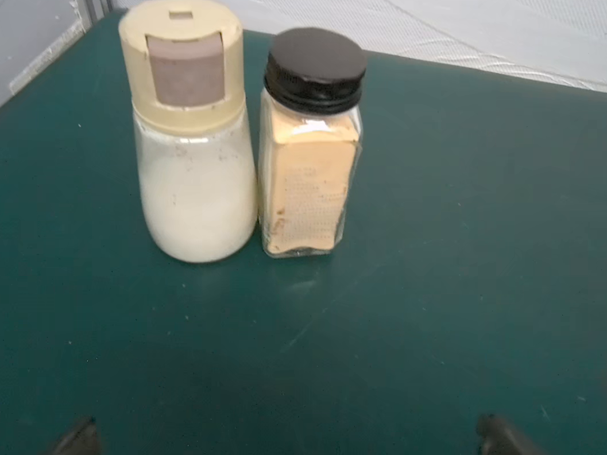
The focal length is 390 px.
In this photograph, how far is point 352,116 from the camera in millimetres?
167

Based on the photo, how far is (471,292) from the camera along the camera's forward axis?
0.736 feet

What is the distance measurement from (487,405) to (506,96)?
281mm

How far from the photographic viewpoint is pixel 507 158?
30.7cm

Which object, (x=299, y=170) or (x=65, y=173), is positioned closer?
(x=299, y=170)

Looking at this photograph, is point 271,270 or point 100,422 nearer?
point 100,422

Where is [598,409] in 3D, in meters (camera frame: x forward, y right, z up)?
(0.191, 0.140, -0.081)

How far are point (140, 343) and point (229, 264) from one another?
2.36 inches

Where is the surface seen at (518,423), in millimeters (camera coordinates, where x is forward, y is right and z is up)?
(182, 98, -84)

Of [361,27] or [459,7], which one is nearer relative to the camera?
[459,7]

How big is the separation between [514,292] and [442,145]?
12.6 cm

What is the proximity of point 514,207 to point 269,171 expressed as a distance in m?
0.19

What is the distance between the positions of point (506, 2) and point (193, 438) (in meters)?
0.42

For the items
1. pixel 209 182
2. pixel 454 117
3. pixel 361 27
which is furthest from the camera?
pixel 361 27

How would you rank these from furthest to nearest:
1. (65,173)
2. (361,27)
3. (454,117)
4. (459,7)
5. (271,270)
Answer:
(361,27), (459,7), (454,117), (65,173), (271,270)

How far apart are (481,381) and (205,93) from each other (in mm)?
178

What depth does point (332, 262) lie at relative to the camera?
8.96 inches

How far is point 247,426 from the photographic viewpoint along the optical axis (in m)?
0.17

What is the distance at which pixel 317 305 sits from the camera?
0.684 feet

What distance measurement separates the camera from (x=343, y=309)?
0.686 ft

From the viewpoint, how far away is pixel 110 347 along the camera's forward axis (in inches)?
7.17

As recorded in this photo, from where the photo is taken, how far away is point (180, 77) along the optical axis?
14.2cm

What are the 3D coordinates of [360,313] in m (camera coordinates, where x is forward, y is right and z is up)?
(0.209, 0.030, -0.043)
